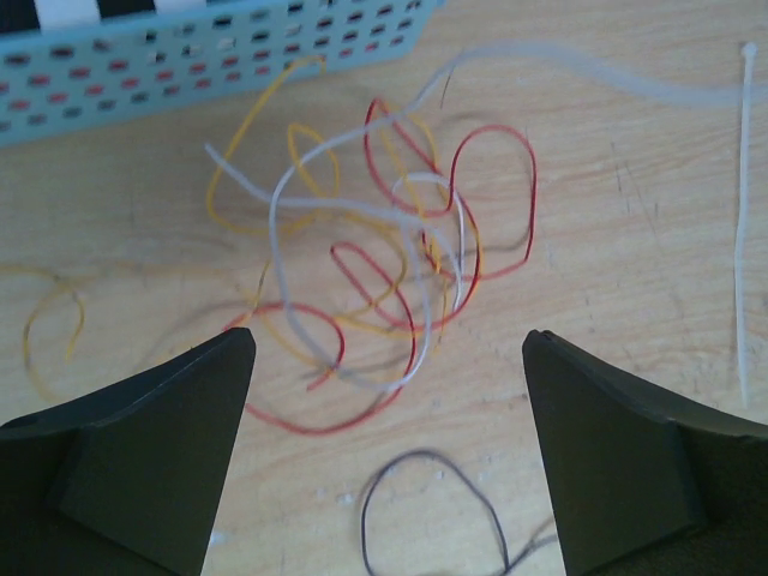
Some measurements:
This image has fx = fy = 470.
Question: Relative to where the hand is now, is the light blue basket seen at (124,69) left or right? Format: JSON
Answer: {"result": "left"}

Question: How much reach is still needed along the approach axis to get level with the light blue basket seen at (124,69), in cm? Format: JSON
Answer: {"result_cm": 11.2}

